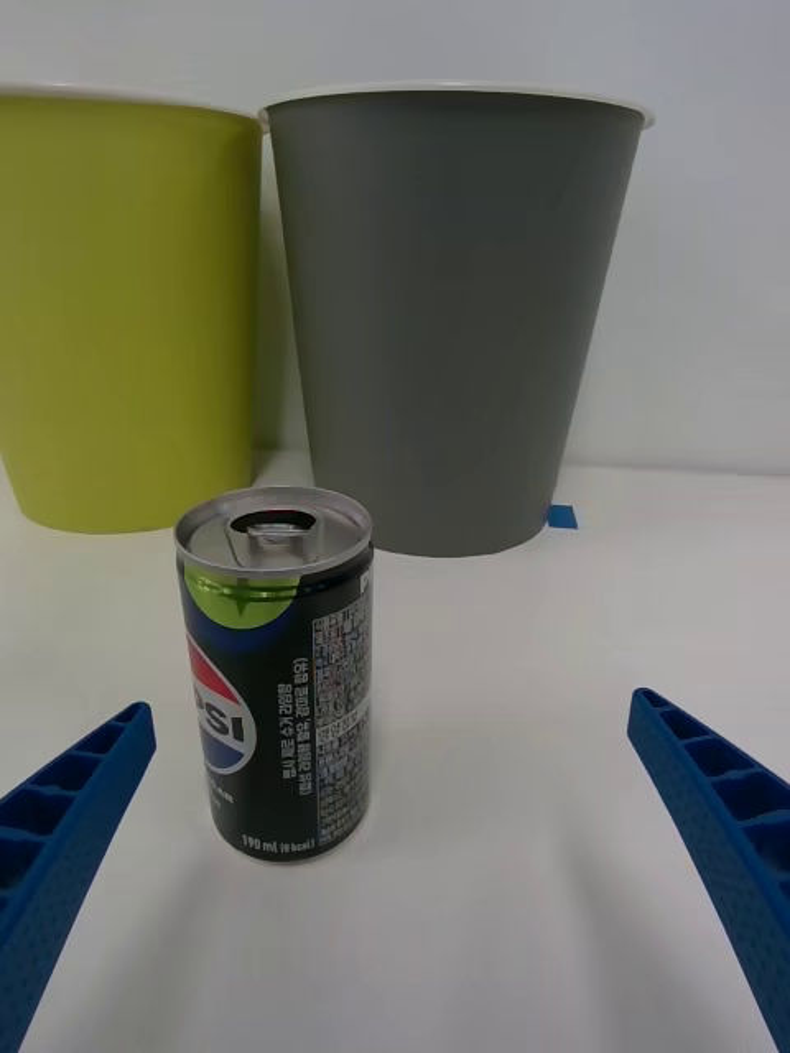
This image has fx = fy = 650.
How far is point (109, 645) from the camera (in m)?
0.288
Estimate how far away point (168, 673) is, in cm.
27.2
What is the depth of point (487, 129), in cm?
26.2
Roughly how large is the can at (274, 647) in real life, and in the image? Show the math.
Actual size ≈ 11.1 cm
Edges: (274, 487), (274, 861)
Apparent size = 861 − 487 = 374 px
